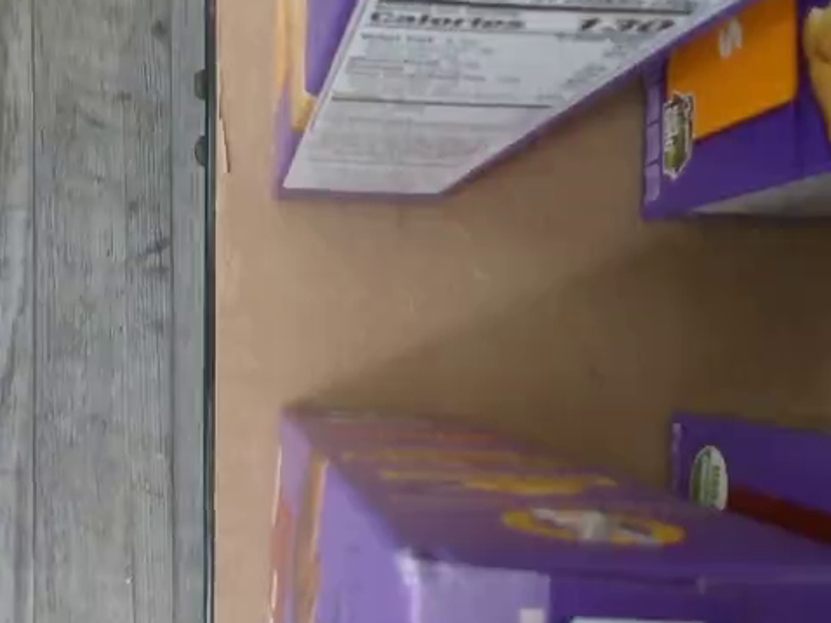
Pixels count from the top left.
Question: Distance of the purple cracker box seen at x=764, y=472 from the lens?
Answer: approximately 24.6 cm

